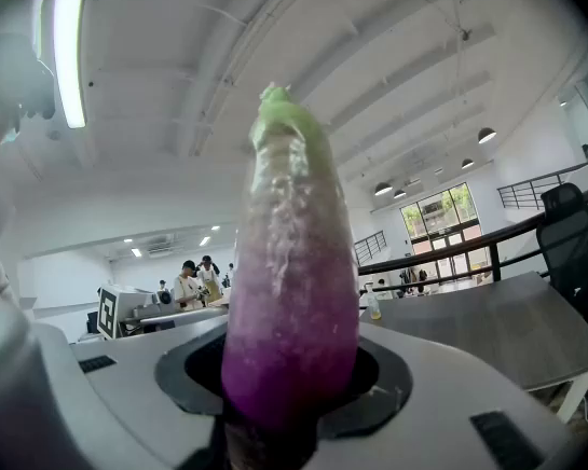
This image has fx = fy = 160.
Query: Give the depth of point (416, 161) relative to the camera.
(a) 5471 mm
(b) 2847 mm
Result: a
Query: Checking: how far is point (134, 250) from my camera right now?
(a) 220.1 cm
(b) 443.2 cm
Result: b
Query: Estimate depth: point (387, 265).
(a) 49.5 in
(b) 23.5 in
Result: a
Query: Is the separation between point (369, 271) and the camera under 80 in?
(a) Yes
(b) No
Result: a
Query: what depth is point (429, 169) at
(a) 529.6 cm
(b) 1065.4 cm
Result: a
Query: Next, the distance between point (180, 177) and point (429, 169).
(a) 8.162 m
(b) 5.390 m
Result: a
